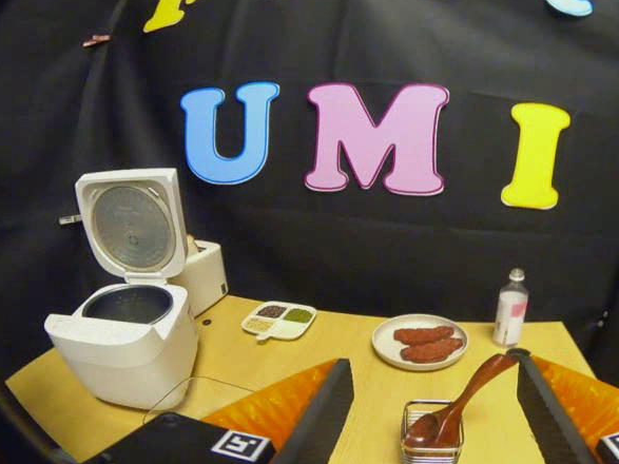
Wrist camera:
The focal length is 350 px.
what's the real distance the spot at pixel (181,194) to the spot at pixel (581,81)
123.3 cm
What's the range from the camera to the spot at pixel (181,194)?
104.0 cm
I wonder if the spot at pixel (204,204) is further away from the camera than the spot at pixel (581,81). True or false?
true
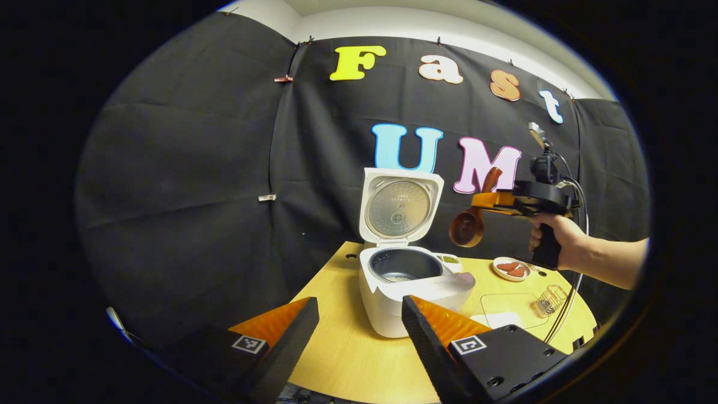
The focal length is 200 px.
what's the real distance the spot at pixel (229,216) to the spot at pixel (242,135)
40.0 cm
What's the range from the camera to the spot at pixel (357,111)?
84.5 cm
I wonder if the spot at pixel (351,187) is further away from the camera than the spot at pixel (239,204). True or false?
true
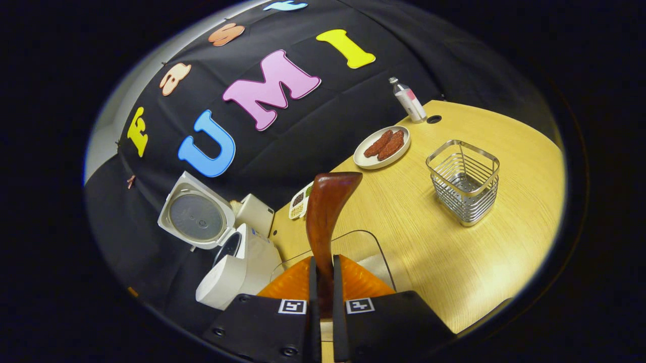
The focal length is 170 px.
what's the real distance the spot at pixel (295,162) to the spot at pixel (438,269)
69.3 cm
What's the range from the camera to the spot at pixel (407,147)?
38.5 cm
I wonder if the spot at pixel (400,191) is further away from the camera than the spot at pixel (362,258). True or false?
true
